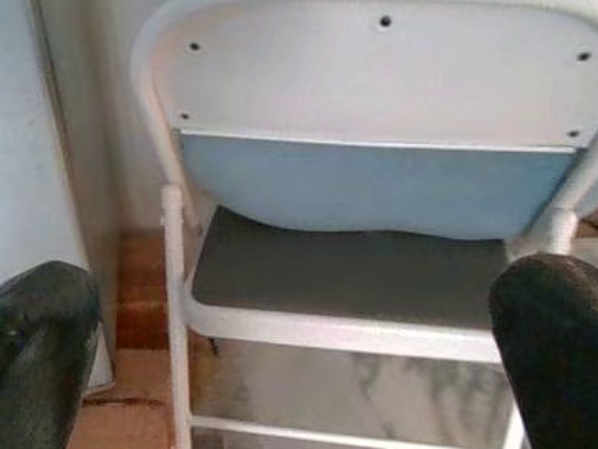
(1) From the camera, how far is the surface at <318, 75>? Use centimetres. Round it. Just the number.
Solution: 51
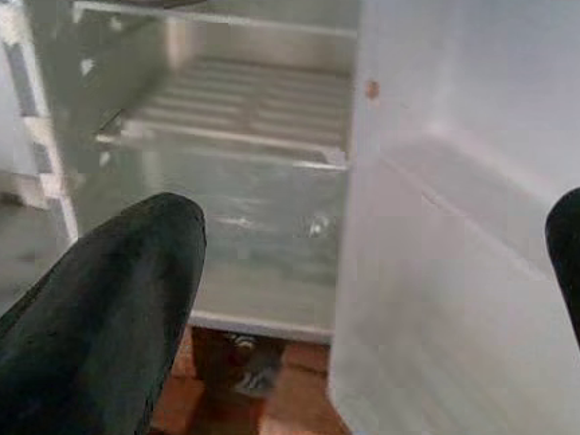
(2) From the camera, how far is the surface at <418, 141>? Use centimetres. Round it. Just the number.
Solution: 42
